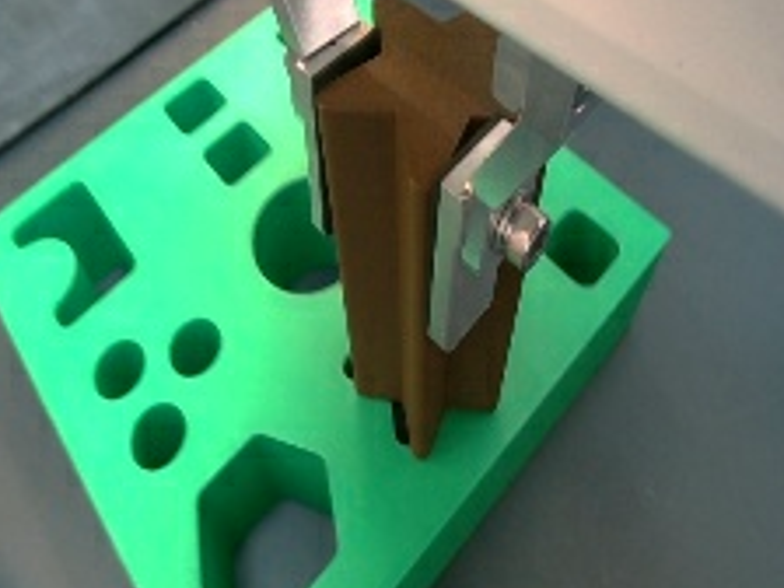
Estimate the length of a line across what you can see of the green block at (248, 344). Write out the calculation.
True span ≈ 23.8 cm
Edge pixels: (40, 184), (475, 519)
Span in the image = sqrt((475 - 40)^2 + (519 - 184)^2) = 549 px
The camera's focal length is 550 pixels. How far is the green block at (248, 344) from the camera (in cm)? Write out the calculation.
Depth = focal length * true span / span in the image = 550 * 23.8 / 549 = 23.8 cm
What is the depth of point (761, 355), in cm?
26.0
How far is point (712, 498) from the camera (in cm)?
23.4
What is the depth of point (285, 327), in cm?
22.5
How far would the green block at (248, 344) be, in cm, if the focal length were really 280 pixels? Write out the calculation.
Depth = focal length * true span / span in the image = 280 * 23.8 / 549 = 12.1 cm
